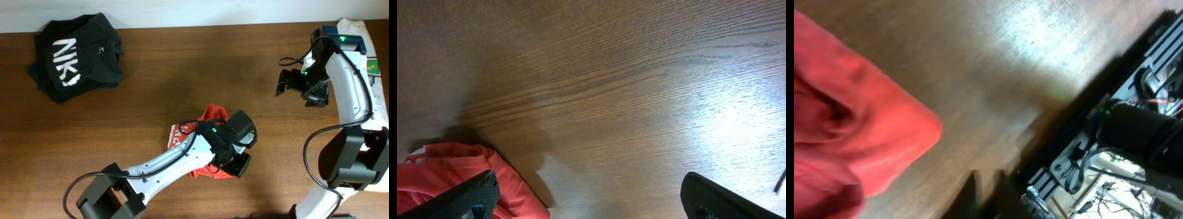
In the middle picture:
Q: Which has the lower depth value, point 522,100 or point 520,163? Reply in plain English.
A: Point 522,100 is nearer the lens.
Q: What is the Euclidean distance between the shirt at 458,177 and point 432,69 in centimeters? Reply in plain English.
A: Looks like 13.9 cm.
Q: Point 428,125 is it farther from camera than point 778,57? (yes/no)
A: Yes.
